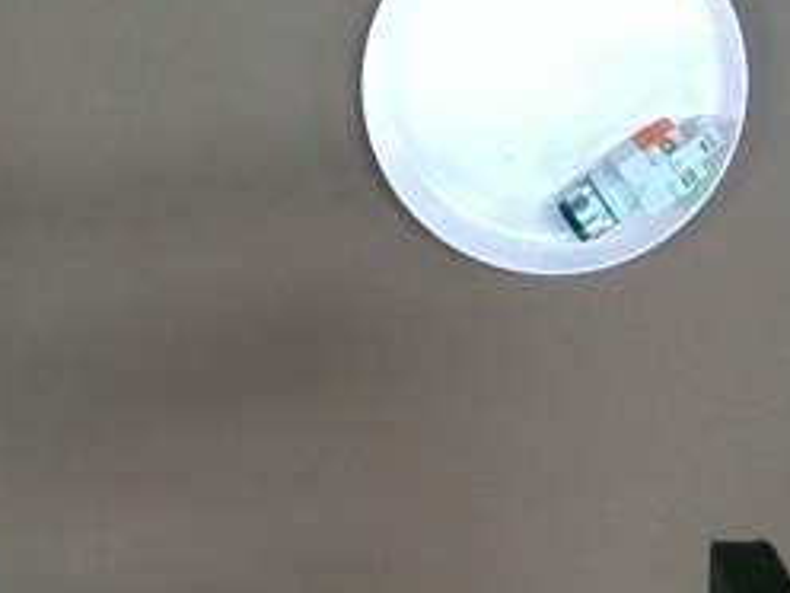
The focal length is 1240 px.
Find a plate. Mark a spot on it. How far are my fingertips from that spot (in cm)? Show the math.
Where the fingertips would meet: at (346, 569), depth ≈ 16.4 cm
Plate: at (559, 20), depth ≈ 59.9 cm
Forward = object depth - fingertip depth = 59.9 - 16.4 = 43.5 cm
Right of the fingertips ≈ 7.4 cm
Down from the fingertips ≈ -10.8 cm
Distance = sqrt(forward^2 + right^2 + down^2) = sqrt(43.5^2 + 7.4^2 + (-10.8)^2) = 45.4 cm
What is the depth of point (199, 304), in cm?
62.8
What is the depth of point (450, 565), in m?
0.643
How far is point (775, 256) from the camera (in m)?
0.616
